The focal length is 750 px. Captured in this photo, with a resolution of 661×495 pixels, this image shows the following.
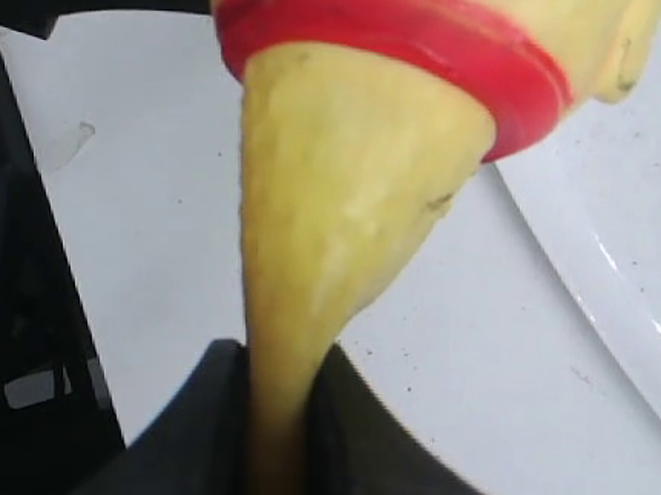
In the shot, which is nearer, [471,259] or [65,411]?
[471,259]

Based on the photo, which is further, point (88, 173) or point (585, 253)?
point (88, 173)

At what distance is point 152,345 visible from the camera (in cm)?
38.7

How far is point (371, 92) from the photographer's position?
99 mm

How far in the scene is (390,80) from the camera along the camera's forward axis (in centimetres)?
9.9

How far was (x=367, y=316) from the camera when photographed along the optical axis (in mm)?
355

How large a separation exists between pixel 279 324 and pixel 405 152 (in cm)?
2.8

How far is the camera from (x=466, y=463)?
0.331m

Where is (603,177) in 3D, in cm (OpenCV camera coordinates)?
(11.5, -3.0, 33.3)

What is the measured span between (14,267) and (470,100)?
0.396 meters

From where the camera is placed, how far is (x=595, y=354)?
1.059ft

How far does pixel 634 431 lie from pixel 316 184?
259mm

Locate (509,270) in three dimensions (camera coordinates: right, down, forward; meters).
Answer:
(0.078, 0.010, 0.339)

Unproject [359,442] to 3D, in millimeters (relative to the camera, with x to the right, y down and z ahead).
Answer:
(3, 22, 86)

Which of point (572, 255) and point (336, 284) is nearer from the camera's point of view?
point (336, 284)

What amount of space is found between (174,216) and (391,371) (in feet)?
0.465

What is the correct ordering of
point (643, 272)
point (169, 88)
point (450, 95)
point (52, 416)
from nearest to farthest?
1. point (450, 95)
2. point (643, 272)
3. point (169, 88)
4. point (52, 416)

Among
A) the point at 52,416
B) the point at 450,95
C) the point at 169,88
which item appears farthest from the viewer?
the point at 52,416

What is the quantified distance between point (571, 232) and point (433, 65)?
24.9 cm

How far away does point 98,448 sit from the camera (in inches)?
20.37

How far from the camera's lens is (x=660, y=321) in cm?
31.6

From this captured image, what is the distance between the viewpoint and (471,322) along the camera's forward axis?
34.0 centimetres

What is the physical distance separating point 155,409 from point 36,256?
0.441 ft
